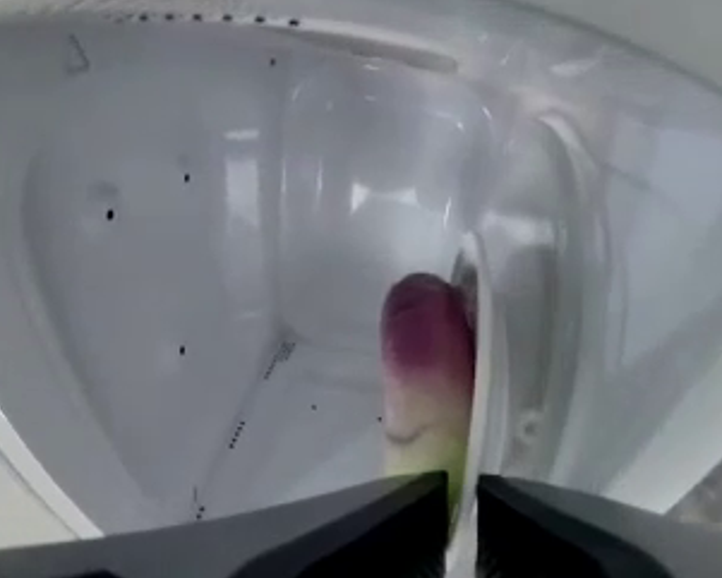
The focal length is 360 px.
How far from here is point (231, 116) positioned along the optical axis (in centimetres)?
22.5

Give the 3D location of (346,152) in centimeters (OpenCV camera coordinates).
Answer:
(-1.5, -11.3, 29.9)

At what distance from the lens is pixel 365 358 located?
384 mm

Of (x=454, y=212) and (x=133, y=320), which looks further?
(x=454, y=212)

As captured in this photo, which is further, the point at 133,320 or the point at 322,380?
the point at 322,380

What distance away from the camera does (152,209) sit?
0.190m

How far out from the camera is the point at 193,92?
0.185 metres

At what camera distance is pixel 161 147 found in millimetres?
184

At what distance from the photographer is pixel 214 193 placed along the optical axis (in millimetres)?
240

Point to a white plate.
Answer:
(478,420)

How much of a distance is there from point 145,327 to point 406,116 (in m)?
0.233

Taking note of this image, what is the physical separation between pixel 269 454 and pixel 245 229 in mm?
177

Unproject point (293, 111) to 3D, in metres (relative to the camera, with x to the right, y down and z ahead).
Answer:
(-0.055, -0.133, 0.270)

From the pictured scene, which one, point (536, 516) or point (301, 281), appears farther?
point (301, 281)

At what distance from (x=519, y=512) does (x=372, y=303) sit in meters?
0.307

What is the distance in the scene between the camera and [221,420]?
0.283 metres

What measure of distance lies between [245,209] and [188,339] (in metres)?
0.102

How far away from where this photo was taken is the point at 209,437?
10.45 inches
